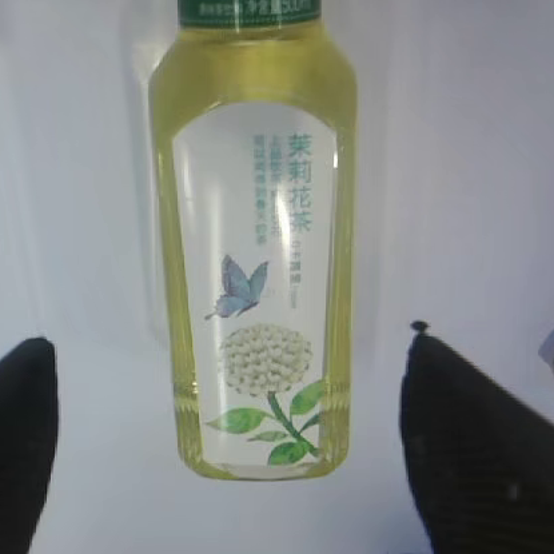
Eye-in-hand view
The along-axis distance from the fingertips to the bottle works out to 7 cm.
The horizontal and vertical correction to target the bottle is 1 cm right and 4 cm up.
